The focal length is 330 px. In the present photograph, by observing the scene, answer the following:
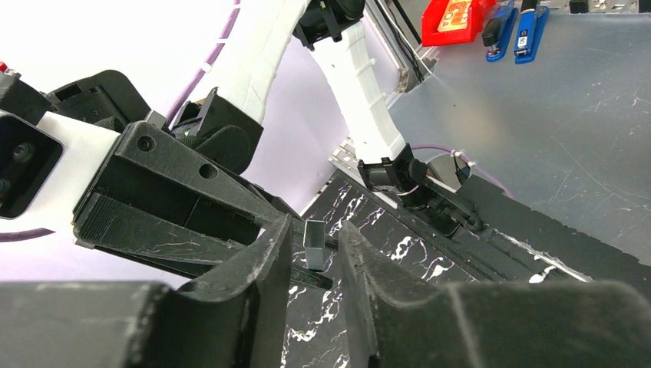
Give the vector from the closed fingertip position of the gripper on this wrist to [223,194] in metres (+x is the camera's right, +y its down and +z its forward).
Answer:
(-0.047, -0.014, 0.022)

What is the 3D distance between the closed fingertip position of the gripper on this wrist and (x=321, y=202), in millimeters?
628

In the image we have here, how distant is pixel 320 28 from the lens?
1.367ft

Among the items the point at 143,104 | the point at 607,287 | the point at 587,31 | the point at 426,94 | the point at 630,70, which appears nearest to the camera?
the point at 607,287

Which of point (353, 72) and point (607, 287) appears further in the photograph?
point (353, 72)

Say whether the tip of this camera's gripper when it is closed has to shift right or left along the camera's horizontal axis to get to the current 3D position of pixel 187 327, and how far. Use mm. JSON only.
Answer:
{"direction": "left", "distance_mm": 16}

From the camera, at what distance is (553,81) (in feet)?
1.877

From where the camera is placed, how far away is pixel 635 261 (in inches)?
14.86

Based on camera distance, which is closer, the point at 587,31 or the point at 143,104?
the point at 143,104

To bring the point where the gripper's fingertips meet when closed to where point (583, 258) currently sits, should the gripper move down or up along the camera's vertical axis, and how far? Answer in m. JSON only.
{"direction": "down", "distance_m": 0.071}

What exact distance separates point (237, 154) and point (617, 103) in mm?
559

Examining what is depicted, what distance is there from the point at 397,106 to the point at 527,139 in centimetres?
31.8

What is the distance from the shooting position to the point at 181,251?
0.162 metres

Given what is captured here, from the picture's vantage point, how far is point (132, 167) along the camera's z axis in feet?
0.552

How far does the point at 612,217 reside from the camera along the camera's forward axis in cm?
41.4

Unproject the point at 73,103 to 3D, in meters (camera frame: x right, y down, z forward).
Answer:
(-0.160, -0.054, 0.213)

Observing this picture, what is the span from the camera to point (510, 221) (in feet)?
1.599

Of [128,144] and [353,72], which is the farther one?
[353,72]

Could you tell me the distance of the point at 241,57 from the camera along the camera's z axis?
0.309 m

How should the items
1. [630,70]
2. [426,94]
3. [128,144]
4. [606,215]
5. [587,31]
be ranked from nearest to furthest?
[128,144] → [606,215] → [630,70] → [587,31] → [426,94]

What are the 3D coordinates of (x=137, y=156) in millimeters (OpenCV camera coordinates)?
(-89, -15, 162)

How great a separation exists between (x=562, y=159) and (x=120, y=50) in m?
0.727

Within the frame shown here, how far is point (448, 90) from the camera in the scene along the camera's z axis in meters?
0.717

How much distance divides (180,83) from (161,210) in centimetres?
51.6

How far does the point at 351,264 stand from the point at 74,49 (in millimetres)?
636

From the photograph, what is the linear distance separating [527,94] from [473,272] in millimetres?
345

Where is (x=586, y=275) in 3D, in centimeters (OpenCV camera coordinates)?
(32.4, 10.7, 39.6)
